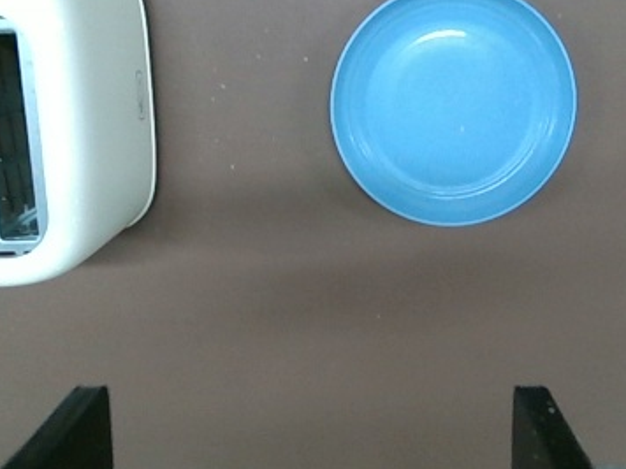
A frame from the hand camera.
**Check whether the blue plate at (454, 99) sits less than 0.91 m away from the jaw tips.
(A) Yes
(B) No**
A

